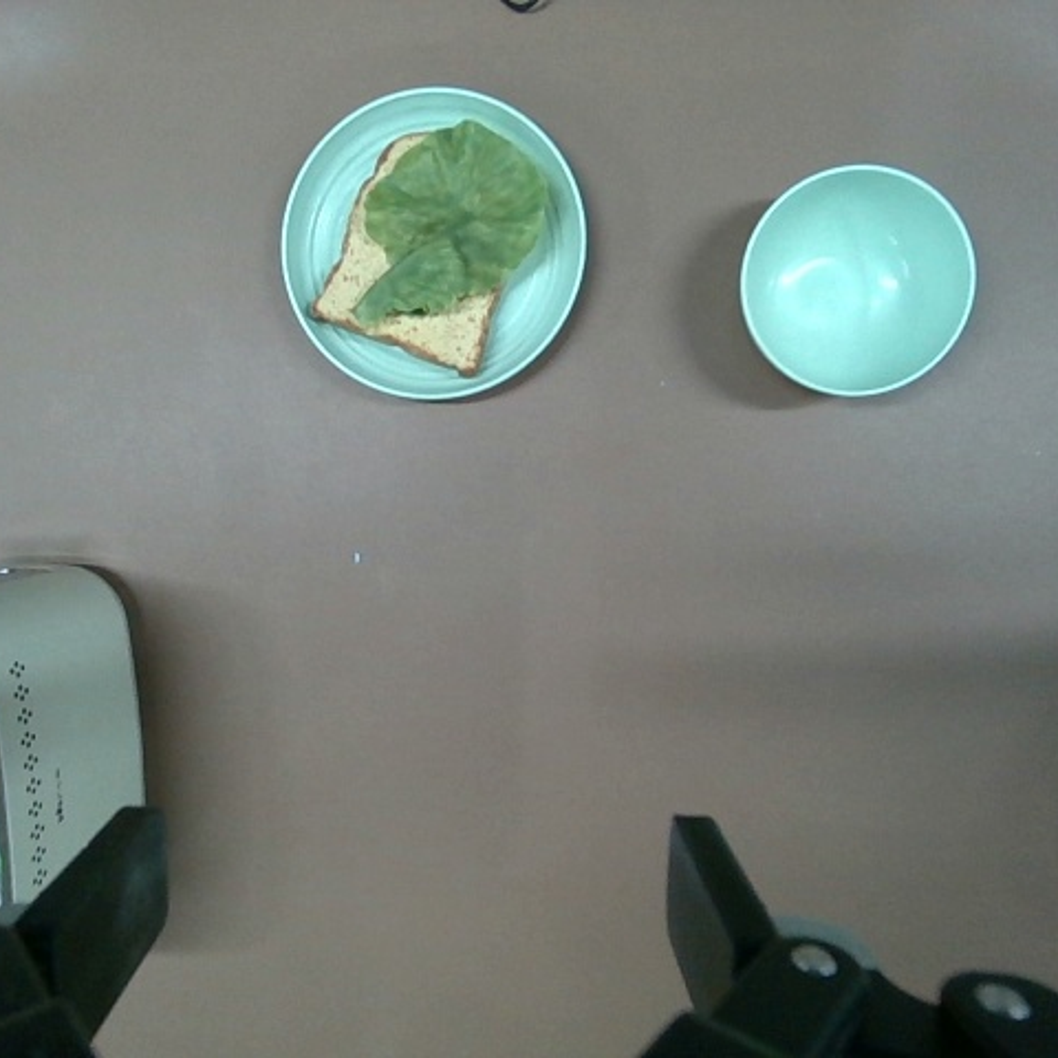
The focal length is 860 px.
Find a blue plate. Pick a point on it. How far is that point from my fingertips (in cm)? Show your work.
Where the fingertips would meet: pixel (418, 861), depth ≈ 16.4 cm
Blue plate: pixel (541, 292), depth ≈ 56.2 cm
Forward = object depth - fingertip depth = 56.2 - 16.4 = 39.8 cm
Right of the fingertips ≈ 5.6 cm
Down from the fingertips ≈ -22.4 cm
Total distance = sqrt(forward^2 + right^2 + down^2) = sqrt(39.8^2 + 5.6^2 + (-22.4)^2) = 46.0 cm
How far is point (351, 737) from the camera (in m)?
0.603
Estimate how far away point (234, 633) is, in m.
0.605
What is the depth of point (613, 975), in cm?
59.9
